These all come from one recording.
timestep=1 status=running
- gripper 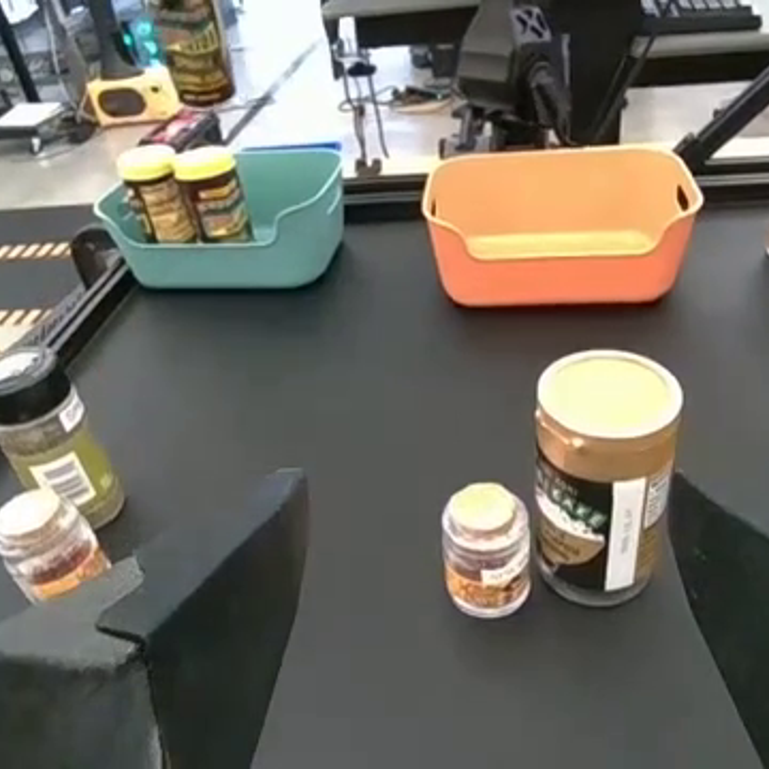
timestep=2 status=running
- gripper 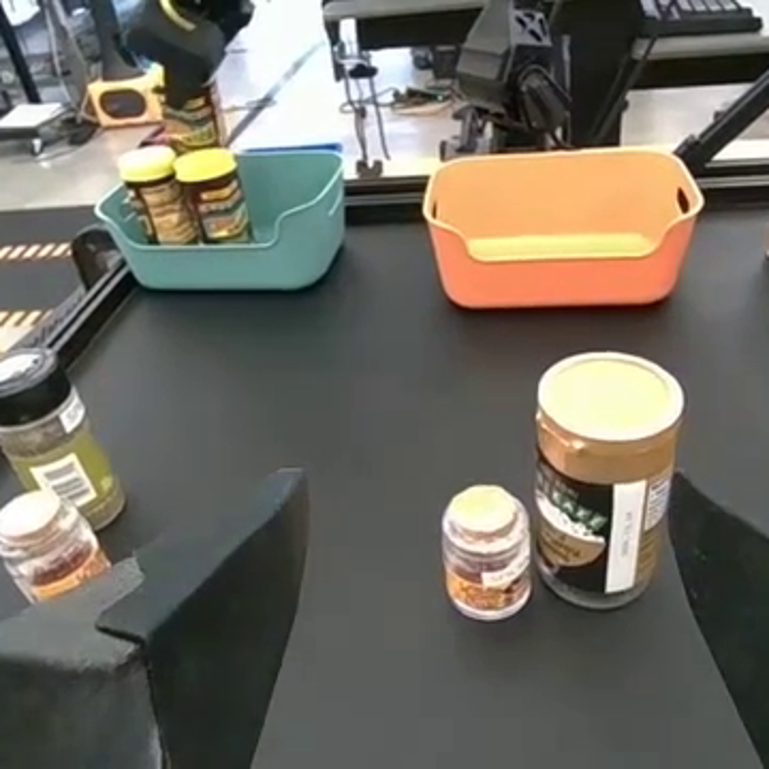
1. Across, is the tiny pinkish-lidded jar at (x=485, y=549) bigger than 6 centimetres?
No.
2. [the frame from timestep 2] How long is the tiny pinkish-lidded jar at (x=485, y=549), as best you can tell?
Around 6.6 centimetres.
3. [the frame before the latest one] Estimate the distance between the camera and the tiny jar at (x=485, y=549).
Around 30.9 centimetres.
